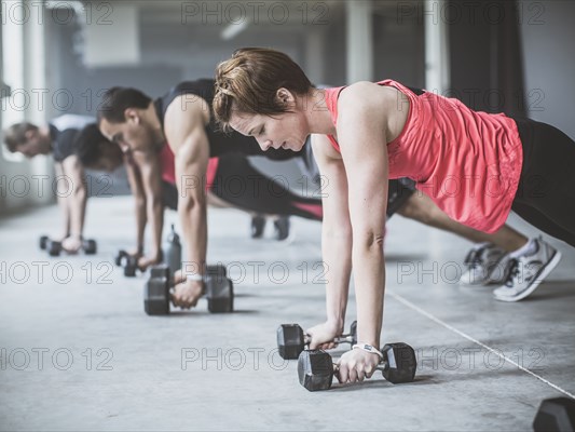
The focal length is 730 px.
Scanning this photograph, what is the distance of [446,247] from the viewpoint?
393 cm

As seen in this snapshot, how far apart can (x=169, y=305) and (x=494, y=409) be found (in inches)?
50.7

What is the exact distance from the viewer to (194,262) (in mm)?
2322

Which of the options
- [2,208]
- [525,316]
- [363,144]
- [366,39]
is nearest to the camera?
[363,144]

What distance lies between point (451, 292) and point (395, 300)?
257 millimetres

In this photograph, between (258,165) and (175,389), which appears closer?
(175,389)

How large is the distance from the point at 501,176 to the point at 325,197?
0.43 meters

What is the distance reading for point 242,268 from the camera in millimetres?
3297

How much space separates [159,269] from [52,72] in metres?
8.36

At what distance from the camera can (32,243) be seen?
4.47 m

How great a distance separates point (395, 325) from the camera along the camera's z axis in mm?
2045

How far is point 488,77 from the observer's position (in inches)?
313

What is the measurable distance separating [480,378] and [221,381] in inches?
20.8

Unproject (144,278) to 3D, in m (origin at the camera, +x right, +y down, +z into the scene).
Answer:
(-0.60, 0.26, 3.09)

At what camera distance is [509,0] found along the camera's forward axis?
759 centimetres

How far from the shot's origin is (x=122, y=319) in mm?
2195

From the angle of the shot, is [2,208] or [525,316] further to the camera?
[2,208]

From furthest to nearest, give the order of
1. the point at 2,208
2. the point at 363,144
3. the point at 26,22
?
the point at 26,22
the point at 2,208
the point at 363,144

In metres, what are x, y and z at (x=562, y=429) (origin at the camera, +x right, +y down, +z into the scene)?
(0.39, 0.30, 1.04)

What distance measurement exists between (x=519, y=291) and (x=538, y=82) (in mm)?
5385

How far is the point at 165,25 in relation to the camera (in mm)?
13202

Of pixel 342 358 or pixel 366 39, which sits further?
pixel 366 39

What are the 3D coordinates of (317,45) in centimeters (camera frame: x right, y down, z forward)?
(56, -318, 1371)
